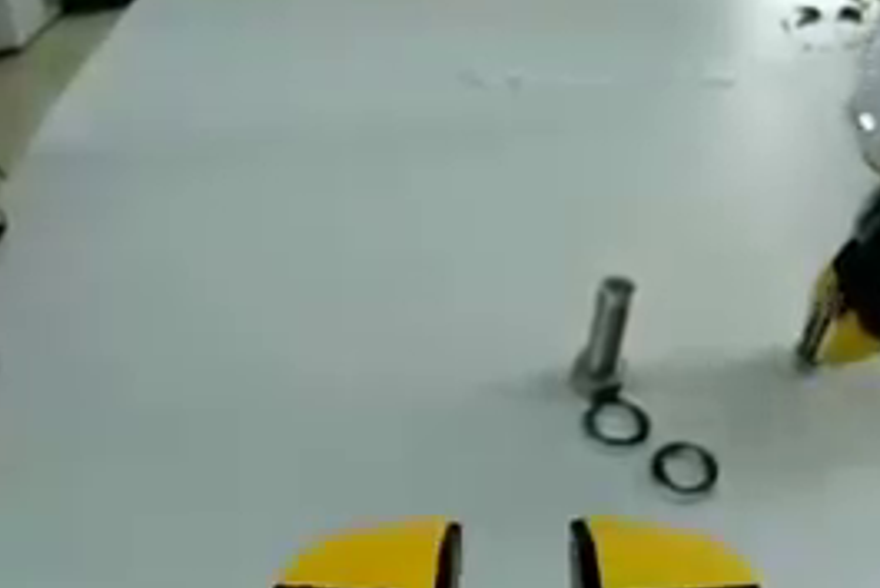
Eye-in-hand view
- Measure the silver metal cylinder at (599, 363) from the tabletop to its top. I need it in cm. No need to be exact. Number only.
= 7
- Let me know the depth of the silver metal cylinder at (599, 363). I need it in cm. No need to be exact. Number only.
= 37
